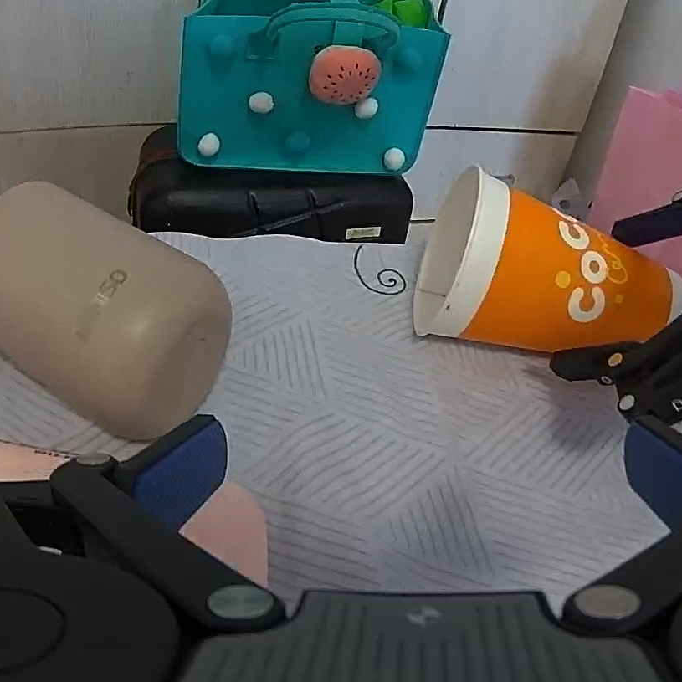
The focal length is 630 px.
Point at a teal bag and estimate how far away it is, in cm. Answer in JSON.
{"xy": [297, 74], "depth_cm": 63.2}
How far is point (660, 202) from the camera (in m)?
0.849
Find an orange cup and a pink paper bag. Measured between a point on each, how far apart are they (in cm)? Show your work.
Orange cup: pixel (511, 270), depth ≈ 28.4 cm
Pink paper bag: pixel (664, 135), depth ≈ 81.7 cm
Gap in the image plane ≈ 36.1 cm
Depth gap = 81.7 - 28.4 = 53.3 cm
Straight-line distance = √(gap in the image plane² + depth gap²) = √(36.1² + 53.3²) = 64.4 cm
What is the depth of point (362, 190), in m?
0.754
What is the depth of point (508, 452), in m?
0.275
